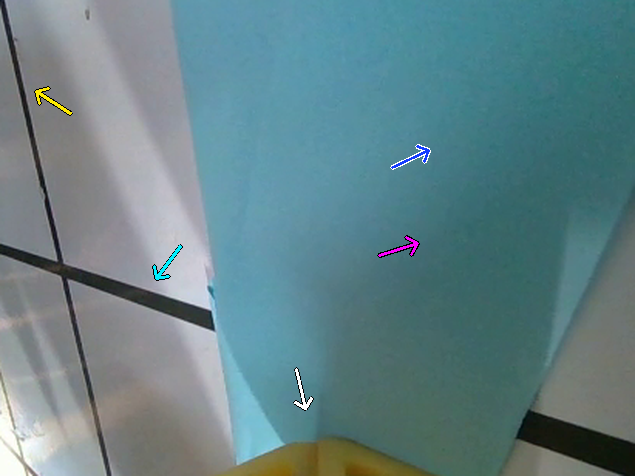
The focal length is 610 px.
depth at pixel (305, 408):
9.4 centimetres
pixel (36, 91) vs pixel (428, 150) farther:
Pixel (36, 91)
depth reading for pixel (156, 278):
12.1 centimetres
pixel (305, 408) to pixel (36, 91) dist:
10.1 centimetres
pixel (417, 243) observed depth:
7.0 centimetres
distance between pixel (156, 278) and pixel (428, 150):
7.3 centimetres
